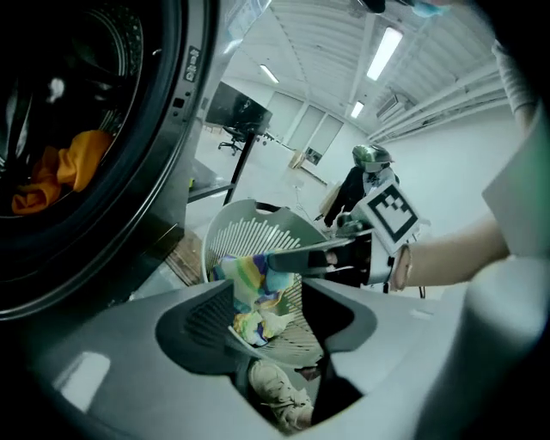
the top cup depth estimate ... no top cup visible
point (169, 285) depth ... 326 millimeters
distance point (301, 264) to the basket at (250, 231) ... 275 millimeters
point (289, 189) camera distance ... 2477 millimeters
